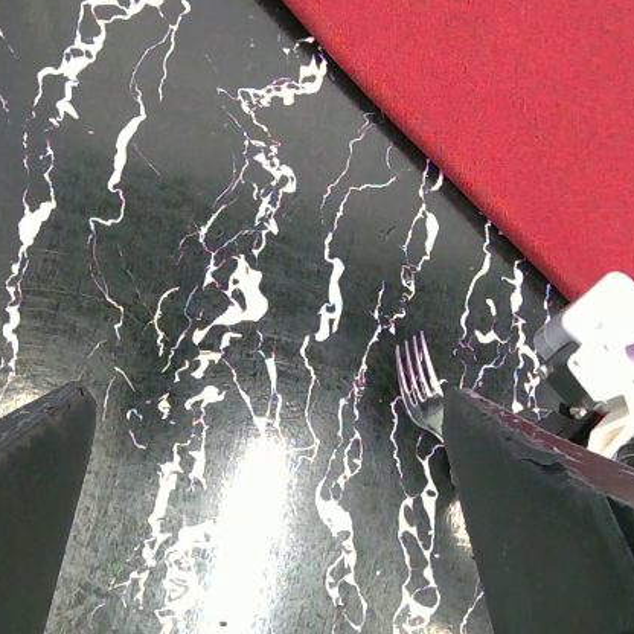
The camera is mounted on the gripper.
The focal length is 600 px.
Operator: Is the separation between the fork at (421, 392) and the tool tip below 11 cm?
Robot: No.
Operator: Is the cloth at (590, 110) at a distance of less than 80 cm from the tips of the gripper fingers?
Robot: Yes.
